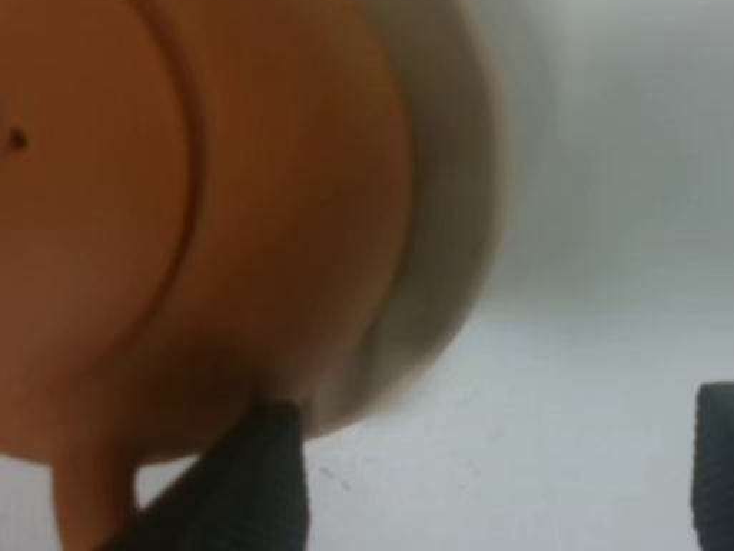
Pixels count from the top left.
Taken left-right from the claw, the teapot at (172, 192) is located 0.036 meters left.
